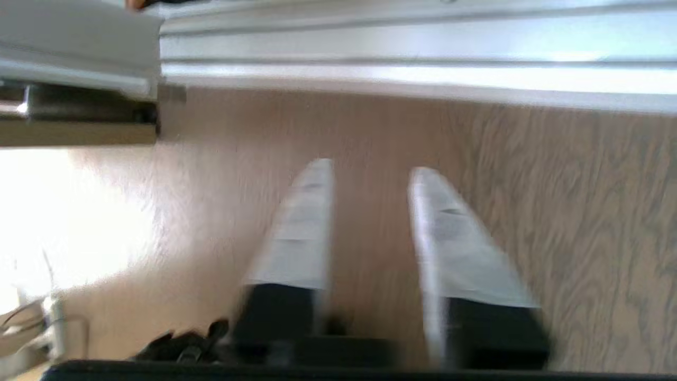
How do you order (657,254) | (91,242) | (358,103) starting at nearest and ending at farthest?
(657,254) < (358,103) < (91,242)

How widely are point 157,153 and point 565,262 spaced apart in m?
0.746

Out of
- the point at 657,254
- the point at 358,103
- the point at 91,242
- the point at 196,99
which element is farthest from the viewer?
the point at 91,242

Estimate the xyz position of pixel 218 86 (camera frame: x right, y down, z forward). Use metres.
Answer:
(-0.218, -0.185, 0.603)

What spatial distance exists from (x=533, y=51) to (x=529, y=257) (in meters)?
0.227

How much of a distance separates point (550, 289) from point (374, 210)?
0.760 feet

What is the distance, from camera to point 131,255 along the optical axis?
833mm

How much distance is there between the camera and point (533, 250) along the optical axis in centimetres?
39.0

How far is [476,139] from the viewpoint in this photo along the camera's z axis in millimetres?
404

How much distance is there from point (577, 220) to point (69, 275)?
1.287 metres

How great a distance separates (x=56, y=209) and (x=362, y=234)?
3.344 feet

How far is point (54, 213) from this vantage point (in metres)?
1.019

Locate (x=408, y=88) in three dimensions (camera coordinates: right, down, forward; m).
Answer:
(0.084, -0.129, 0.429)

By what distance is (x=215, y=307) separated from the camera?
700 mm

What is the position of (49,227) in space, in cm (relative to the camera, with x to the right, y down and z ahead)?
(-90.8, 11.2, 105.0)

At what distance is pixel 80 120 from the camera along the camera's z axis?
623mm

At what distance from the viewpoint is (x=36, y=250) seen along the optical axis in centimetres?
113.3

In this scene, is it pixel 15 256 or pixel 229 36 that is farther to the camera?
pixel 15 256

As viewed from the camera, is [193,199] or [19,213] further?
[19,213]

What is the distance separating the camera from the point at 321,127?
1.678 ft

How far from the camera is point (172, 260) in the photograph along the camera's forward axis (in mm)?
753

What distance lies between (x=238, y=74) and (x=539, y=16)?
1.244ft

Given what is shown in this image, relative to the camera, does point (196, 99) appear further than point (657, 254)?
Yes
